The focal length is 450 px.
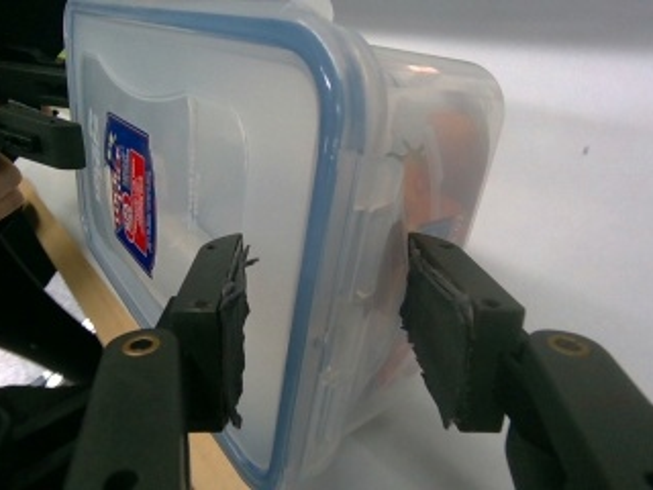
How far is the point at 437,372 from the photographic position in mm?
87

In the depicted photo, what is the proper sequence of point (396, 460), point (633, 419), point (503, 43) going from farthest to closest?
point (503, 43)
point (396, 460)
point (633, 419)

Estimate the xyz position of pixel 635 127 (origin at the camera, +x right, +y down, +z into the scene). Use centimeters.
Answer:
(11.7, -4.5, 17.9)

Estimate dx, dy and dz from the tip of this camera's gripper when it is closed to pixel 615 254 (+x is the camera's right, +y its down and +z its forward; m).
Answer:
(0.100, -0.003, 0.049)

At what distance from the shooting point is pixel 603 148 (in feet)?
0.594

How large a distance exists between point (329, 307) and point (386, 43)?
220mm

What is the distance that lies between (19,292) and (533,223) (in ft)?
1.523

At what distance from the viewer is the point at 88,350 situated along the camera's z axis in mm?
490

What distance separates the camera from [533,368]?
6.8 centimetres

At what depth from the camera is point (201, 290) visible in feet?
0.248

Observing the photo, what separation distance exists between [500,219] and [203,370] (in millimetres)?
149

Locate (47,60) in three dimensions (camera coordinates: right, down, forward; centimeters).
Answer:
(-16.5, -11.0, 24.7)

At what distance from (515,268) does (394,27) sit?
17.4 centimetres

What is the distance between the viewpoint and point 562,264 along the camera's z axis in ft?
0.549

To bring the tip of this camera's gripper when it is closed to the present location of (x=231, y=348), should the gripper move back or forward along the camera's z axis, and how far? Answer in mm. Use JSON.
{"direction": "back", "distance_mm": 36}

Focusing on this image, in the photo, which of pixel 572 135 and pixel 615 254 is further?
pixel 572 135

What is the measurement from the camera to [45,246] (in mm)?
342

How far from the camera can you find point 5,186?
0.853 feet

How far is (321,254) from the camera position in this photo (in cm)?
8.9

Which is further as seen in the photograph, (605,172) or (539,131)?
(539,131)

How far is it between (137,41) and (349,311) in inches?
5.44

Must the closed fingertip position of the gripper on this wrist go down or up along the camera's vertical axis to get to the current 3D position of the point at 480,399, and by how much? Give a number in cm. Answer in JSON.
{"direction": "down", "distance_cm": 2.0}

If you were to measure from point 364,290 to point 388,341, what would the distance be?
0.124 feet

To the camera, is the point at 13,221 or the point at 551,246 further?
the point at 13,221

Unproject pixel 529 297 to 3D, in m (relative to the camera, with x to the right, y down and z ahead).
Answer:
(0.073, 0.019, 0.167)

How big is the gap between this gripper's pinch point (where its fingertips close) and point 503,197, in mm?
110

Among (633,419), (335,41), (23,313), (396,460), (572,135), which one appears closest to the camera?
(633,419)
